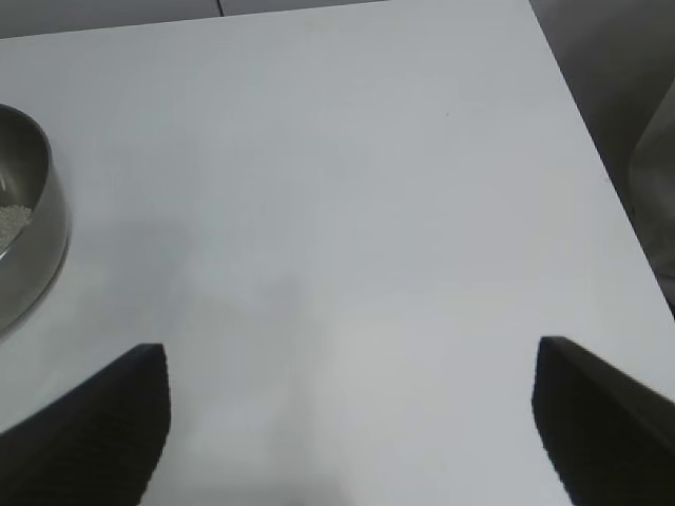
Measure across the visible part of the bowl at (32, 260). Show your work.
Real span ≈ 13.4 cm
Edges: (34, 121), (34, 306)
Span in the image = 306 - 121 = 185 px
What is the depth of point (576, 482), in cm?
10.4
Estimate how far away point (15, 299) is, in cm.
34.3
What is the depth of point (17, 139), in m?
0.417
